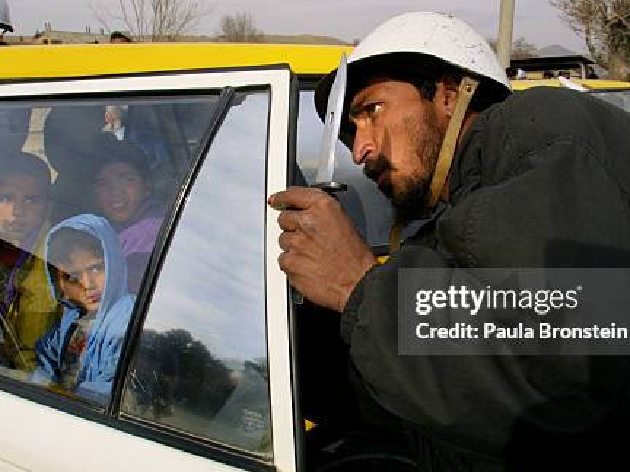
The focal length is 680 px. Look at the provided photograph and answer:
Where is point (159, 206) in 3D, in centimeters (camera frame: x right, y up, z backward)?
(-36, 7, -158)

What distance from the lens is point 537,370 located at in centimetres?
105

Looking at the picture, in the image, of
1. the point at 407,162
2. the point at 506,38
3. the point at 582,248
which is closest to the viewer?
the point at 582,248

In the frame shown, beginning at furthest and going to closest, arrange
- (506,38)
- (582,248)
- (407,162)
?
(506,38) > (407,162) > (582,248)

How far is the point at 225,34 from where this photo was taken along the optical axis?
67.2 feet

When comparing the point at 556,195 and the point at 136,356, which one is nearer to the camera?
the point at 556,195

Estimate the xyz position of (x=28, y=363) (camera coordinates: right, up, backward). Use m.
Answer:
(-0.72, -0.32, -1.73)

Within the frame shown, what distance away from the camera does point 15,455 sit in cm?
152

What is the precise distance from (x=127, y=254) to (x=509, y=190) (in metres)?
0.95

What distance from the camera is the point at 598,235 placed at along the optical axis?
1052 mm

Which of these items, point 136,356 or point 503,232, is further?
point 136,356

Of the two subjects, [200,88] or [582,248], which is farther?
[200,88]

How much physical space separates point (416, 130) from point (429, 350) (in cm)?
68

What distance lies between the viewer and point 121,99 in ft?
5.53

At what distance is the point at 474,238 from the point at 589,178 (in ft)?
0.67

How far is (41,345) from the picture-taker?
5.72 ft

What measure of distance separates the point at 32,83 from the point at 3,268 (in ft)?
1.67

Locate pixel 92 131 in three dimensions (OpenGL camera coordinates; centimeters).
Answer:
(-58, 27, -178)

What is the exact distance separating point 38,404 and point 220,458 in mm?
500

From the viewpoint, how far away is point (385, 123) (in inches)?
66.1

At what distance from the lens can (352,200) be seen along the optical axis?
8.82ft

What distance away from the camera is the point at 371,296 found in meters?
1.22

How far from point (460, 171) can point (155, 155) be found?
733 mm
